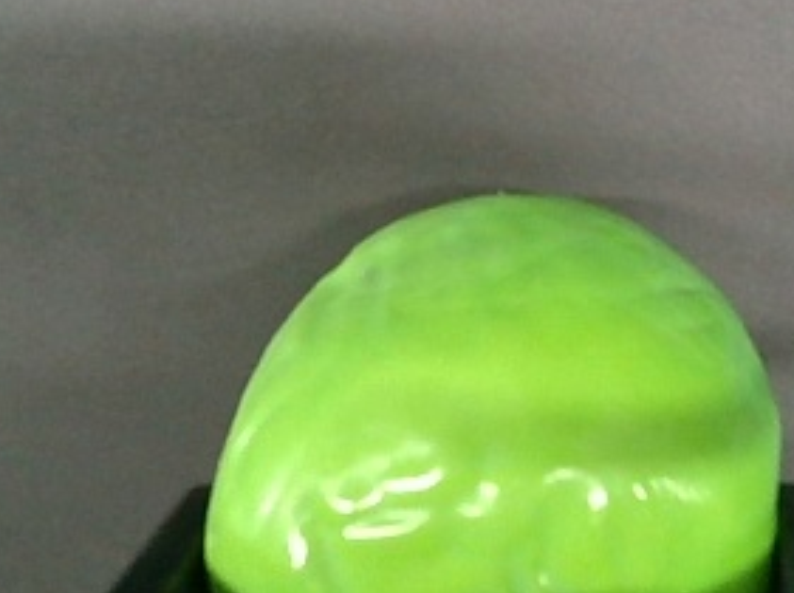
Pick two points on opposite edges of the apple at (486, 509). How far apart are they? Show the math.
Real span ~ 6.8 cm
Edges: (215, 476), (770, 545)
Span in pixels = sqrt((770 - 215)**2 + (545 - 476)**2) = 559 px
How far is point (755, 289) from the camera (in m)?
0.179
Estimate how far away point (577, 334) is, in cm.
13.0
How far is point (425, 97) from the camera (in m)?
0.170
